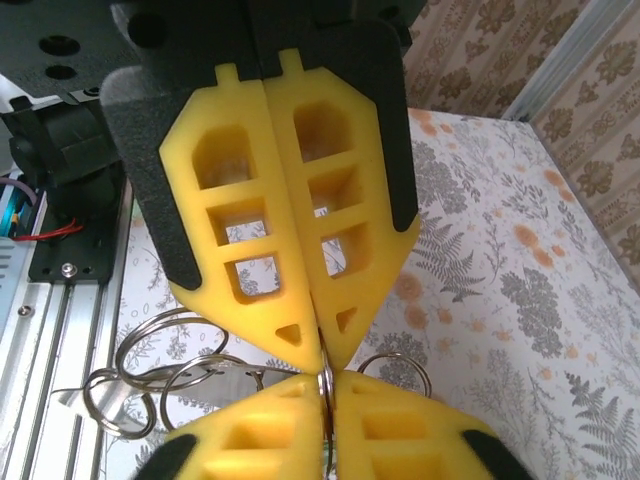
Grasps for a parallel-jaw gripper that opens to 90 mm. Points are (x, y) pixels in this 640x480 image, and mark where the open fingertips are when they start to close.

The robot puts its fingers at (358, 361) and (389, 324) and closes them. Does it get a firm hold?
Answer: No

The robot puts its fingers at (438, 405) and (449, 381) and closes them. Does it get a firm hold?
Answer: No

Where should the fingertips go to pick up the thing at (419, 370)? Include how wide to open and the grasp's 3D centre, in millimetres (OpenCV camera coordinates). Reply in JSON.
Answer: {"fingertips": [[400, 375], [415, 352]], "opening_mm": 34, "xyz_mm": [93, 134, 422]}

